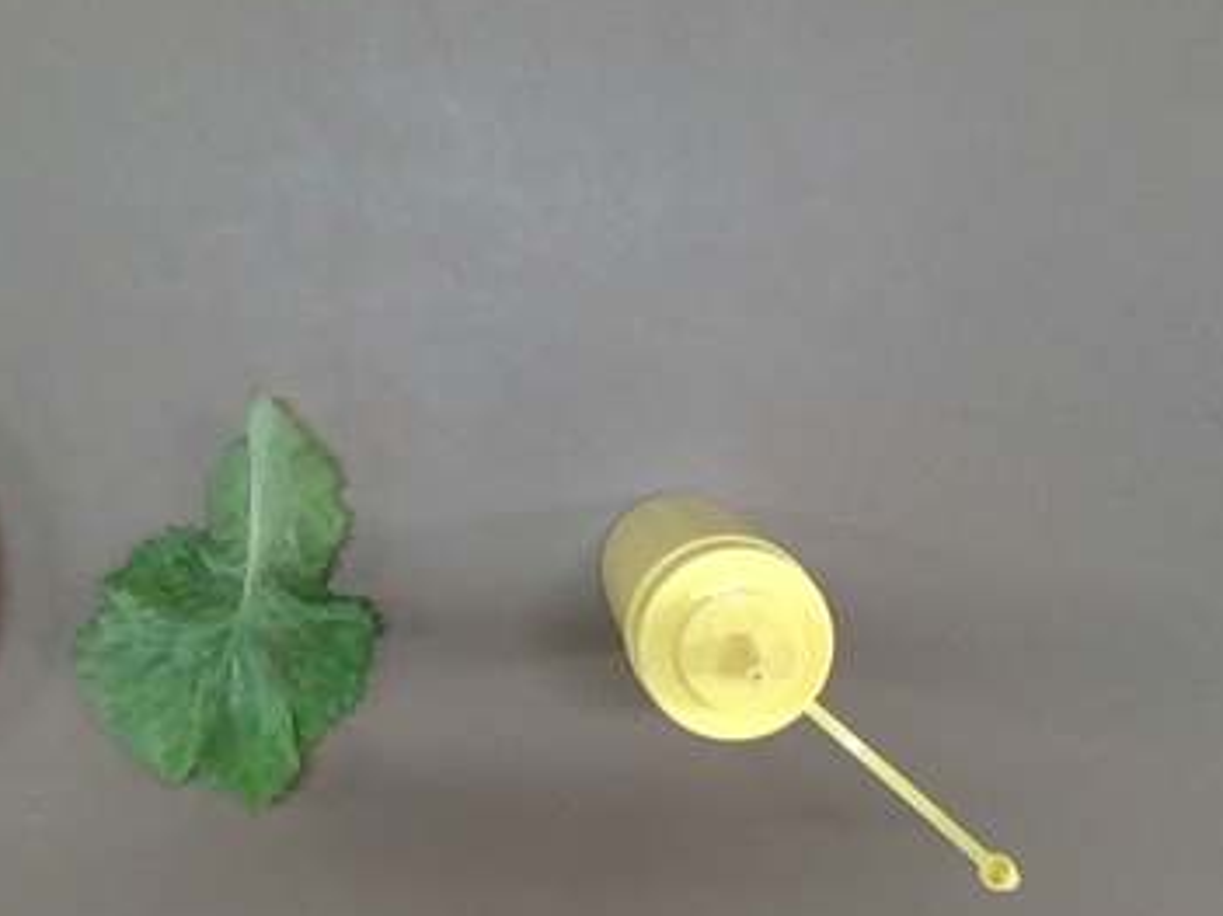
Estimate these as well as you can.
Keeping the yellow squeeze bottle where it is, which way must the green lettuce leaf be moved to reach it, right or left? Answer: right
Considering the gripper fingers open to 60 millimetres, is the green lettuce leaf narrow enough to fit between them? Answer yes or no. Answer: no
